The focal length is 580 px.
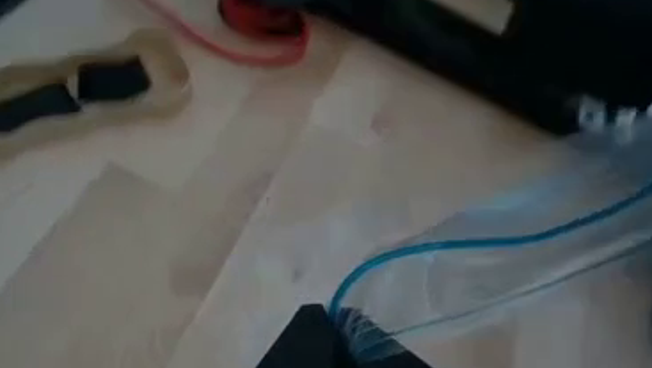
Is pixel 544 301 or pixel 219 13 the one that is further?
pixel 219 13

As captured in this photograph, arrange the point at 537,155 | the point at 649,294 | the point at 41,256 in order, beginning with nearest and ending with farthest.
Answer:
the point at 41,256 → the point at 649,294 → the point at 537,155

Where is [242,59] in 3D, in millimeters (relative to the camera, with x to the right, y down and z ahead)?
(-59, -87, 411)

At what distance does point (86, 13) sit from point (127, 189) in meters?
0.153

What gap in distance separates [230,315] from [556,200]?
26.8 cm

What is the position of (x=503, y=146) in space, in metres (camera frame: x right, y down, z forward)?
(0.134, -0.027, 0.456)

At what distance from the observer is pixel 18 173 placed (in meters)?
0.295

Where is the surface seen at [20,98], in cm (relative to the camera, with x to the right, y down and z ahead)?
(-17.2, -4.8, 31.4)

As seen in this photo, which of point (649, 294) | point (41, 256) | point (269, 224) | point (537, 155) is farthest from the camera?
point (537, 155)

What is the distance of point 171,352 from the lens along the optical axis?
0.861 ft

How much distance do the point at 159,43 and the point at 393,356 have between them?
1.107 feet

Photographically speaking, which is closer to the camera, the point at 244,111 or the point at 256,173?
the point at 256,173

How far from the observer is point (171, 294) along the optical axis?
0.925ft

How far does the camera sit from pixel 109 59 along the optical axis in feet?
1.141

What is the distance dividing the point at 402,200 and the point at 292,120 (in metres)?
0.091

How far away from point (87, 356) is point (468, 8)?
0.465 m

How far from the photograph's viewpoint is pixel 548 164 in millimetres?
460

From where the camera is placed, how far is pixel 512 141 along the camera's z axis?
1.521ft

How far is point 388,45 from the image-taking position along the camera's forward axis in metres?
0.485

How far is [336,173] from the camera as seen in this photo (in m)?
0.376

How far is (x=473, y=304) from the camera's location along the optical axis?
0.347 m

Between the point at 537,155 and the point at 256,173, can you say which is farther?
the point at 537,155

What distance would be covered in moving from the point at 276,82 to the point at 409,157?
10.7cm
